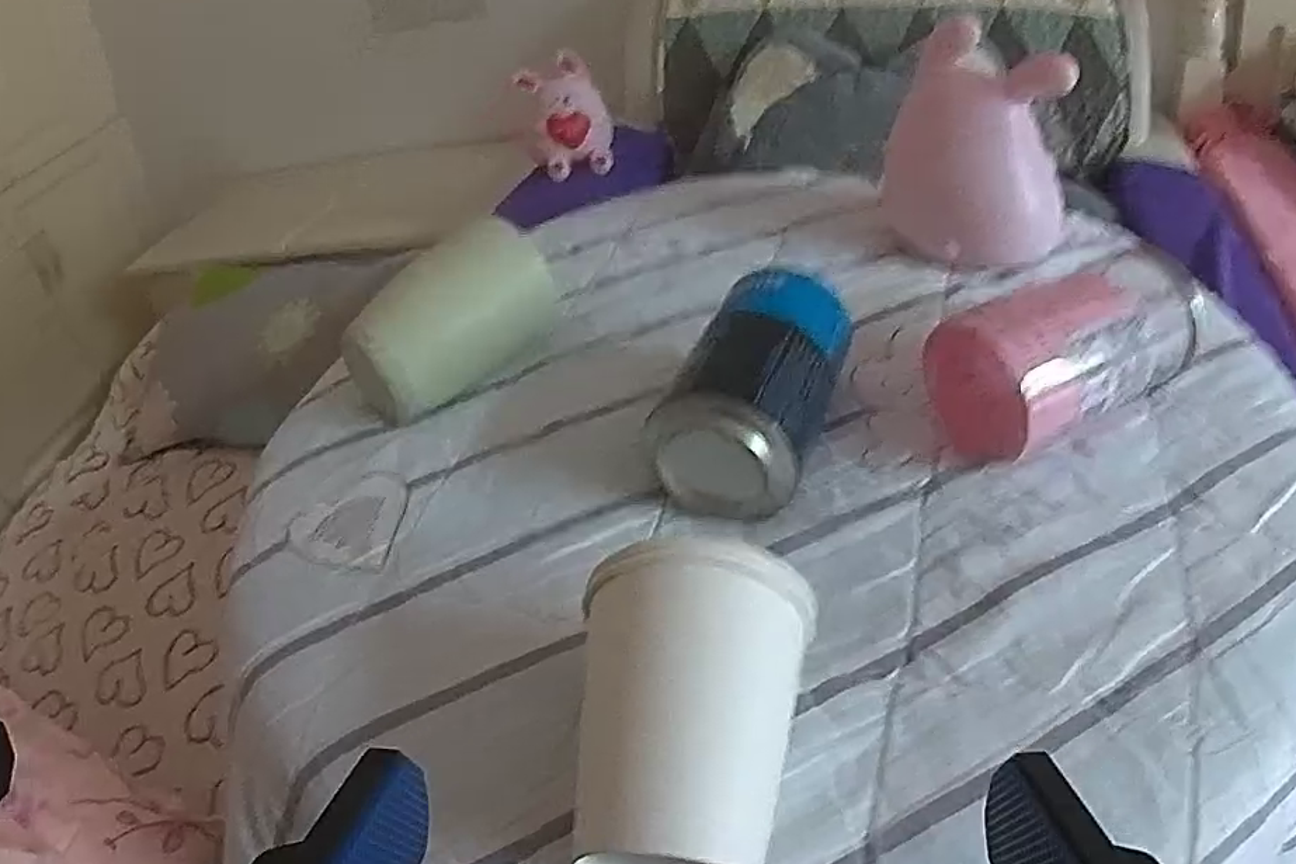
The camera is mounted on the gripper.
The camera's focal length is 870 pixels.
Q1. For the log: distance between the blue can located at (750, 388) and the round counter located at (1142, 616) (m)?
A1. roughly 0.17 m

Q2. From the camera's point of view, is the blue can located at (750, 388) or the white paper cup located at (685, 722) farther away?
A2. the blue can

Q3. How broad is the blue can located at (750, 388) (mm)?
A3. roughly 62 mm

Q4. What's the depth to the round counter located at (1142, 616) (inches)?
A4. roughly 12 in

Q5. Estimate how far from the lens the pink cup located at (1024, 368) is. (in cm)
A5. roughly 32 cm

